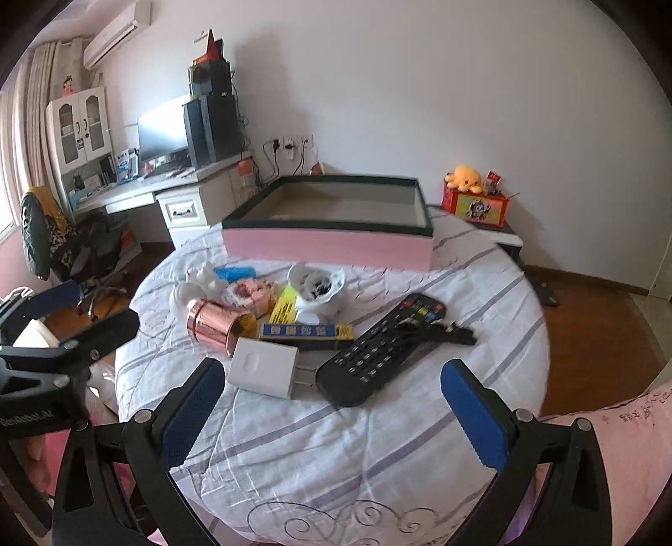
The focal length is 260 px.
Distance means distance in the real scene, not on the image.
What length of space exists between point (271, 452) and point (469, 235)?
0.40 metres

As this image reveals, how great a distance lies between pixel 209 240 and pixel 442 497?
18.17 inches

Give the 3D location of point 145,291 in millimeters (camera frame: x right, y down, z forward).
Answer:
(-262, 5, 300)

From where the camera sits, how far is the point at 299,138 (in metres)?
1.26

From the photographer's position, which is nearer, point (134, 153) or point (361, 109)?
point (361, 109)

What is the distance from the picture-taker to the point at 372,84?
39.57 inches

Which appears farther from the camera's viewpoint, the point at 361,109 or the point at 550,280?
the point at 550,280

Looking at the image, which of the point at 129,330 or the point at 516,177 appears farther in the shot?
the point at 516,177

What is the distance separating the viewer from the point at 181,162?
1257 mm

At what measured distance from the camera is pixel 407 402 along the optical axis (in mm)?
173

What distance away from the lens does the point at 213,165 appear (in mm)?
1040

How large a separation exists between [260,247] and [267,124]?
4.166ft

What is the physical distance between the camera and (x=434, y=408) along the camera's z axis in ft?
0.55

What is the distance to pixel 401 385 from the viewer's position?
186 mm

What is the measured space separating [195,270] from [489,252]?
0.40m

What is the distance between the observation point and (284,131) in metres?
1.24

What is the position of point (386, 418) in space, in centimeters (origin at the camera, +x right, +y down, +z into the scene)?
(3.9, 9.3, 16.4)

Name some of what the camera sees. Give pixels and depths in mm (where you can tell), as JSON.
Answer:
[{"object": "rose-gold tin", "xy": [210, 324], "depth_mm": 200}, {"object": "yellow plush", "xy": [464, 177], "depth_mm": 1040}, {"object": "white charger block", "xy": [265, 368], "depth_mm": 182}, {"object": "black remote", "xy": [380, 351], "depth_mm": 202}, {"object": "white cup", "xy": [317, 286], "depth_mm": 248}, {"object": "office chair", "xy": [55, 235]}]
